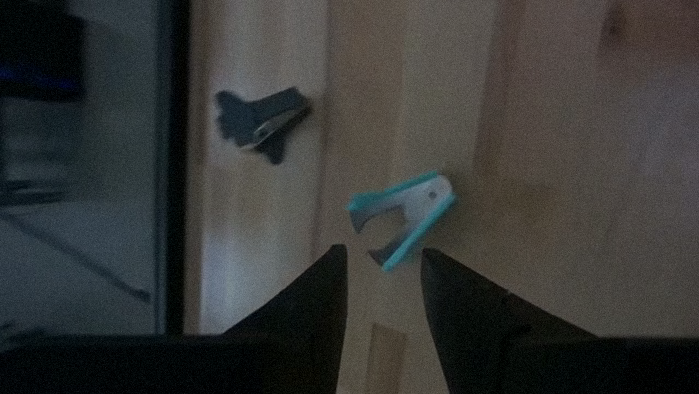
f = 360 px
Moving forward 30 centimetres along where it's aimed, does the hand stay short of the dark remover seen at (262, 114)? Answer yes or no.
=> no
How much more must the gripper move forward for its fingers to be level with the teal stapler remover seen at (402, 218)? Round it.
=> around 9 centimetres
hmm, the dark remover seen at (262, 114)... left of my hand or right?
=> left
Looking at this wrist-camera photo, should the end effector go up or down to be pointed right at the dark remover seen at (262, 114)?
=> up
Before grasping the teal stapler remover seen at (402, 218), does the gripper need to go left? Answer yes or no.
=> no
